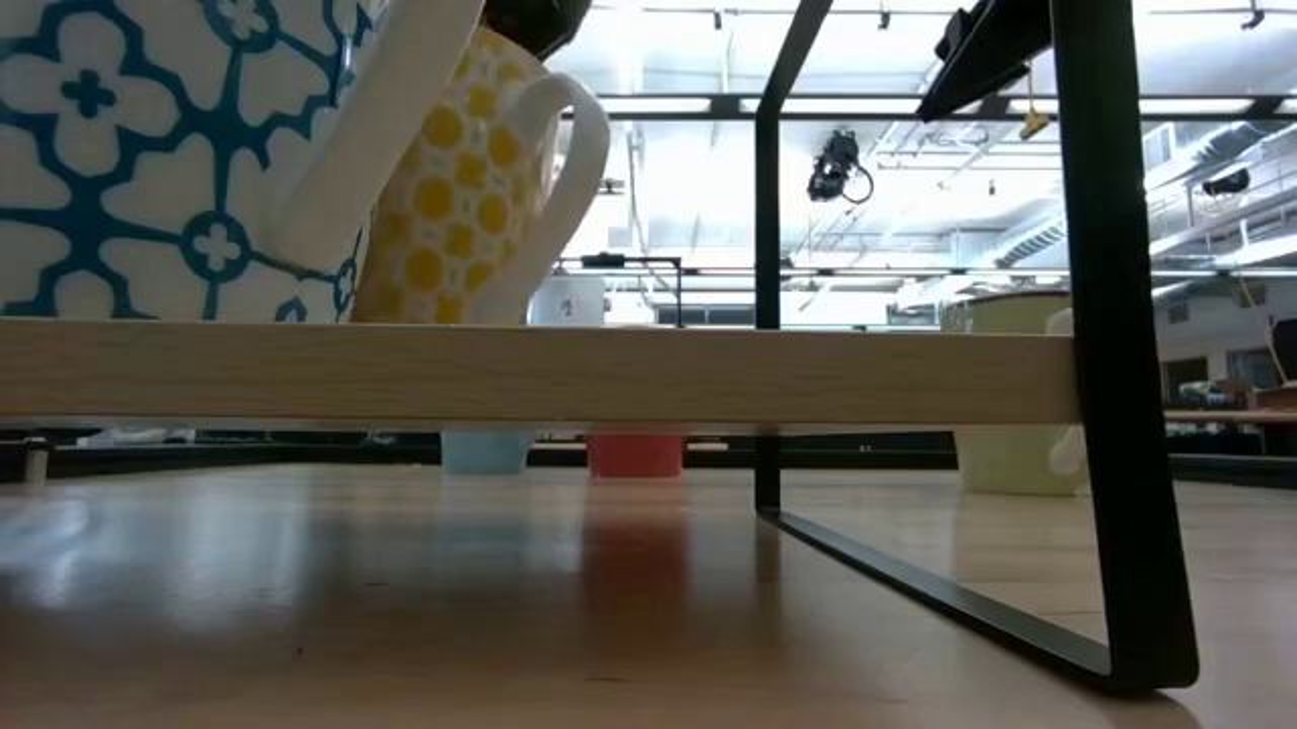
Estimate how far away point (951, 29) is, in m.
0.430
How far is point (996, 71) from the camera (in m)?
0.367
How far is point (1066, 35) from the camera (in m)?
0.355
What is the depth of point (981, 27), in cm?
36.3
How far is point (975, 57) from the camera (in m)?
0.368
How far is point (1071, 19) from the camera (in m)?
0.351
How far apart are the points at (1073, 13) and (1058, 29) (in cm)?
0.9
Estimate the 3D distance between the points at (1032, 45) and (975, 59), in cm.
2.8
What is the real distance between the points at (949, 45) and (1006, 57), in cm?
12.9
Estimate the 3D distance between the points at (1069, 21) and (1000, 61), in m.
0.036
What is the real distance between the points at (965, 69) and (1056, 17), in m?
0.049
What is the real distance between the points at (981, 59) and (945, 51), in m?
0.126
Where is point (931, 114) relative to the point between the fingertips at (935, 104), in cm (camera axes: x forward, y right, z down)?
1.5, 0.4, 0.0
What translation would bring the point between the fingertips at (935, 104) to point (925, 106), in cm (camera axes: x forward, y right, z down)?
1.5, 0.0, -0.5
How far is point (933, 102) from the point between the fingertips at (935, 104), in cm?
1.7
